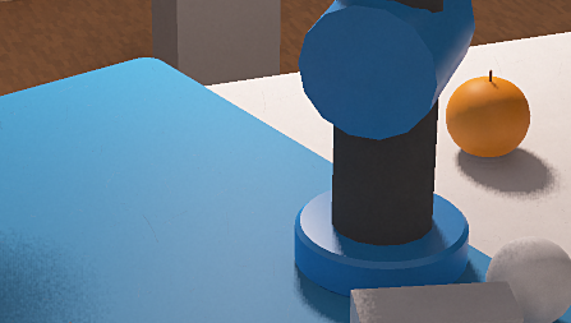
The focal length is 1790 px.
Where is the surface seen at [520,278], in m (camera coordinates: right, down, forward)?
(0.169, 0.084, 1.284)

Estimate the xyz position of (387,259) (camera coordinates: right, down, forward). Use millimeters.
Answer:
(76, 74, 1339)

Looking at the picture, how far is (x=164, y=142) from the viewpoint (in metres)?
1.590

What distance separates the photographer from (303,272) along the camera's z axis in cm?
138.0

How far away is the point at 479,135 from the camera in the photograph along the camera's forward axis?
1.534 metres

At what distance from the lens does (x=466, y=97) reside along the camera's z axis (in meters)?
1.539

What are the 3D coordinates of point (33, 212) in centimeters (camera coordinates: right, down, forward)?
(-20.6, 4.2, 147.2)

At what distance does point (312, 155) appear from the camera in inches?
61.81

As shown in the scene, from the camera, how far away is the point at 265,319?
52.28 inches

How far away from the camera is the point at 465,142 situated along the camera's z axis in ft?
5.069

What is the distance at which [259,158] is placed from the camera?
156.2cm

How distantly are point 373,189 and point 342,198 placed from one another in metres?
0.031

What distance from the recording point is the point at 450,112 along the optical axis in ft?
5.089

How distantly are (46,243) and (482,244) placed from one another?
1.139 ft
